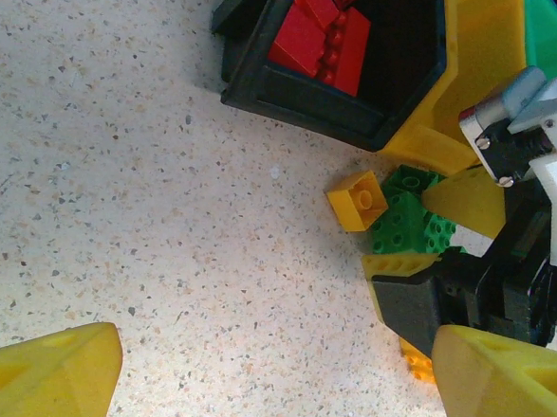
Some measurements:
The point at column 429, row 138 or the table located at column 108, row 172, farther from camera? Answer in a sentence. It's the point at column 429, row 138.
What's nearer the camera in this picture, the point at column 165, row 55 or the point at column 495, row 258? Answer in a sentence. That would be the point at column 495, row 258.
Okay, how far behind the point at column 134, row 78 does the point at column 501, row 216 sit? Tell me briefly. 2.0 inches, approximately.
